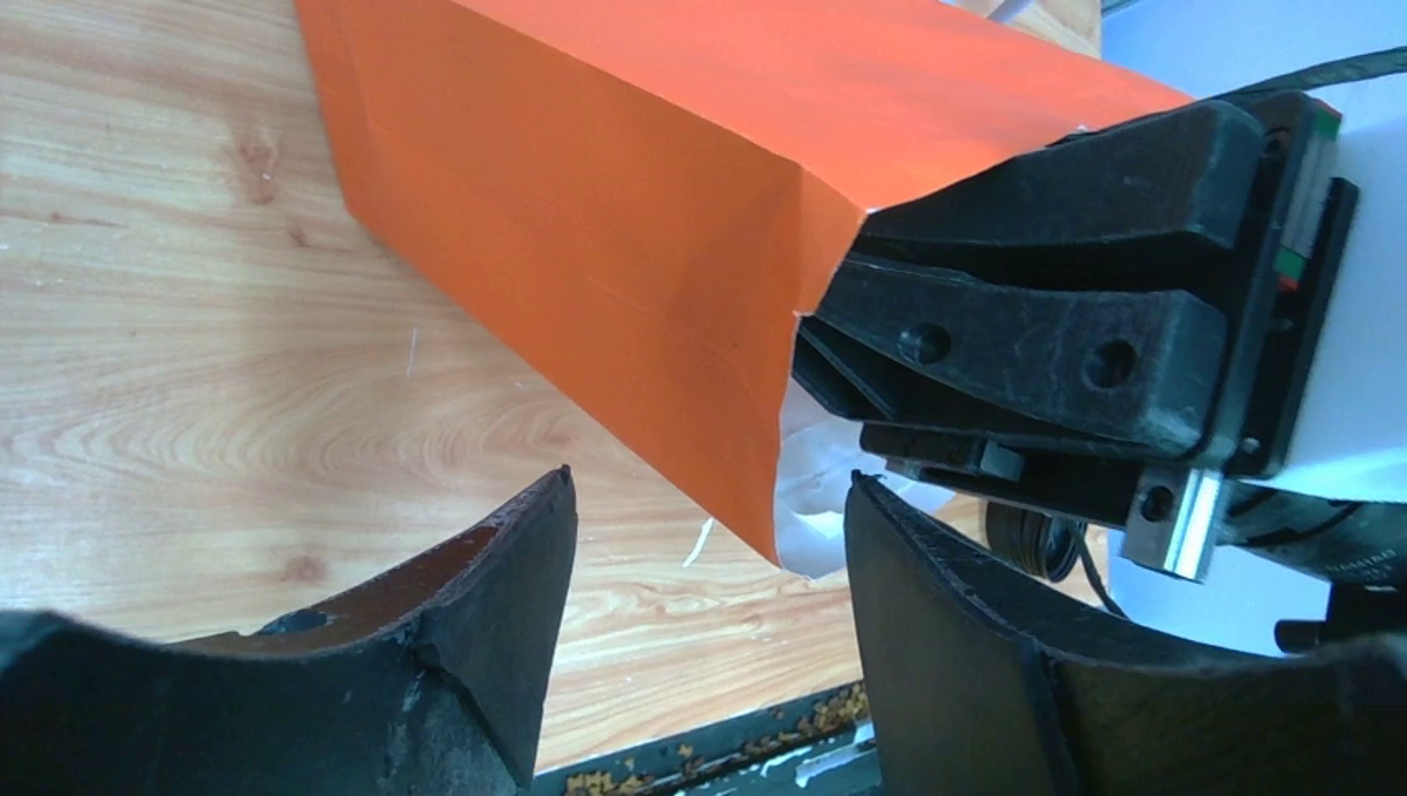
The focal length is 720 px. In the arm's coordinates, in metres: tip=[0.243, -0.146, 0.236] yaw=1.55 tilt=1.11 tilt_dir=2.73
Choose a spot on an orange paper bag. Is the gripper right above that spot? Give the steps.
Orange paper bag: pixel (623, 161)
Going straight down, the gripper lands at: (407, 475)
Error right in the image ≈ -0.014 m (as if seen from straight overhead; perspective puts the point's pixel right of the landing spot)
Error up in the image ≈ 0.071 m
Image right, in the arm's axes = (cos(yaw), sin(yaw)) = (cos(1.55), sin(1.55)) = (0.021, 1.000)
Image up, in the arm's axes = (-sin(yaw), cos(yaw)) = (-1.000, 0.021)
Move = error right * image right + error up * image up = -0.014 * (0.021, 1.000) + 0.071 * (-1.000, 0.021) = (-0.071, -0.013) m
Target = tip + move = (0.243, -0.146) + (-0.071, -0.013) = (0.172, -0.159) m
Length of the move = sqrt((-0.071)^2 + (-0.013)^2) = 0.072 m
Lined up (within 0.02 m)? 0.072 >= 0.02, so no
